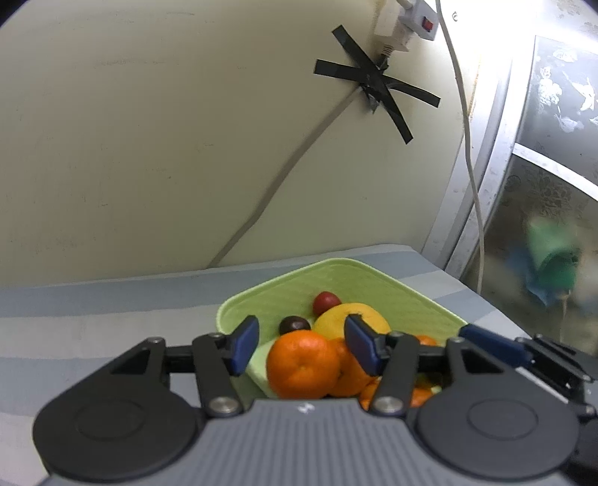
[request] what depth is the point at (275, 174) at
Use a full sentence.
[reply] The camera sees the point at (275, 174) at a depth of 30.1 centimetres.
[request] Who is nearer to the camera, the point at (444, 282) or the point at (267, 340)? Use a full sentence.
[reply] Comparing the point at (444, 282) with the point at (267, 340), the nearer to the camera is the point at (267, 340).
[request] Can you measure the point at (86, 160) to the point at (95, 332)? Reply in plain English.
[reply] Straight-line distance, the point at (86, 160) to the point at (95, 332): 16.0 centimetres.
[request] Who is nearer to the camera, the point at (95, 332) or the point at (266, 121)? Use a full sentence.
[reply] Of the point at (95, 332) and the point at (266, 121), nearest the camera position is the point at (95, 332).
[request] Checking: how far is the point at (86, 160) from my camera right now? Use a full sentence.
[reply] Relative to the camera, the point at (86, 160) sits at a depth of 19.1 centimetres.
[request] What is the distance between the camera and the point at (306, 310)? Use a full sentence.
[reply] The camera sees the point at (306, 310) at a depth of 25.3 centimetres.
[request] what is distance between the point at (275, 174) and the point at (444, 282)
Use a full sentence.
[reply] The straight-line distance between the point at (275, 174) and the point at (444, 282) is 28.3 centimetres.
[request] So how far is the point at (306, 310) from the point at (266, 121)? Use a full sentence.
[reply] In the real scene, the point at (306, 310) and the point at (266, 121) are separated by 19.5 centimetres, point to point.
